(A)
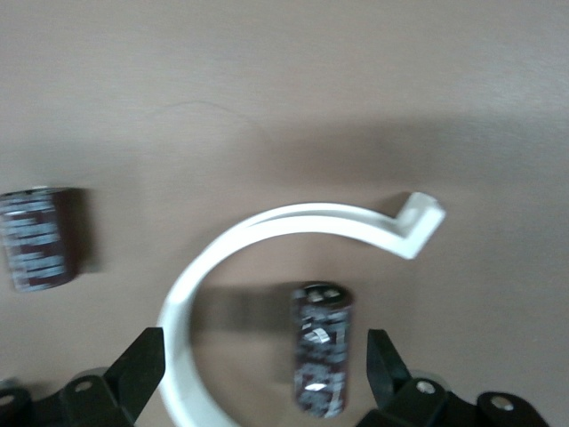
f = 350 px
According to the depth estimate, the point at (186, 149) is seventeen centimetres from the camera.
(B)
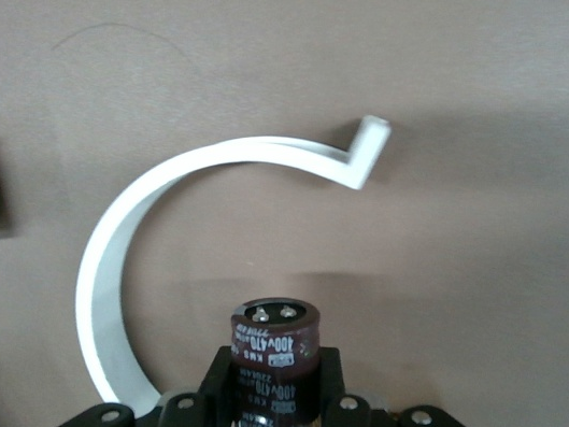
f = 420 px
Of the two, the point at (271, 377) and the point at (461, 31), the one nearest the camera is the point at (271, 377).
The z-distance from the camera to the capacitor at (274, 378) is thirteen centimetres.
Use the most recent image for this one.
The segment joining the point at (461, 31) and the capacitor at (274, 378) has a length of fifteen centimetres.
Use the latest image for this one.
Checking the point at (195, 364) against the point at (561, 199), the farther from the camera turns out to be the point at (195, 364).
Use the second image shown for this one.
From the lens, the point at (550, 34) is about sixteen centimetres away.
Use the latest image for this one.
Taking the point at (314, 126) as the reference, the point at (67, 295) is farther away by three centimetres.
